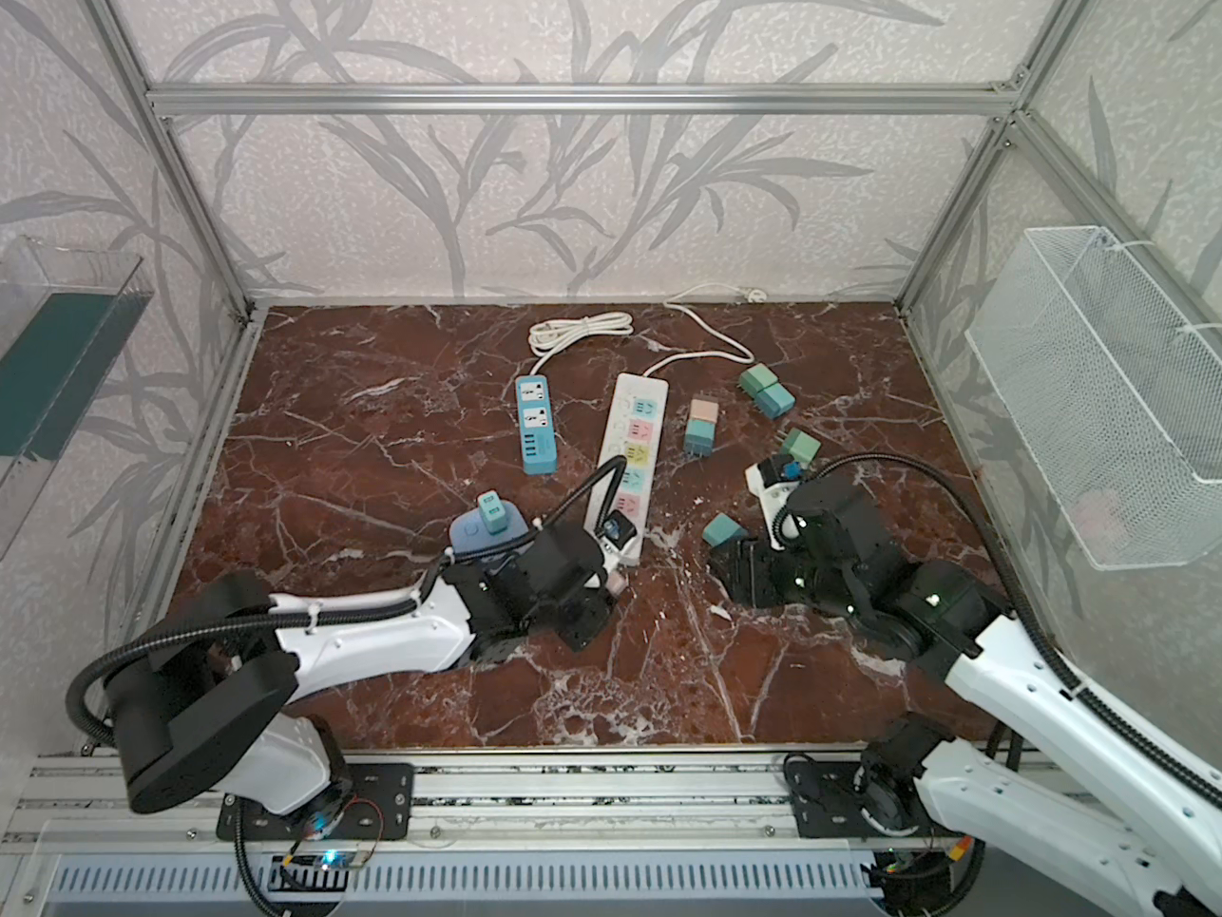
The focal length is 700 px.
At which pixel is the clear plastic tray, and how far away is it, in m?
(41, 343), 0.748 m
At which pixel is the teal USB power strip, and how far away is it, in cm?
(533, 393), 108.9 cm
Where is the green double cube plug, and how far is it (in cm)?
(773, 400), 108.2 cm
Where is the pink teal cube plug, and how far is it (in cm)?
(699, 436), 104.6 cm
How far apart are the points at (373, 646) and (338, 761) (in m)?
0.230
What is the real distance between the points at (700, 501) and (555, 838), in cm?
45.5
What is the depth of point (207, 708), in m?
0.431
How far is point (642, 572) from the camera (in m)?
0.931
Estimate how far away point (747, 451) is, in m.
1.056
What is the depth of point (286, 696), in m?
0.441
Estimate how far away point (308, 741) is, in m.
0.621
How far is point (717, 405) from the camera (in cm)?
108.6
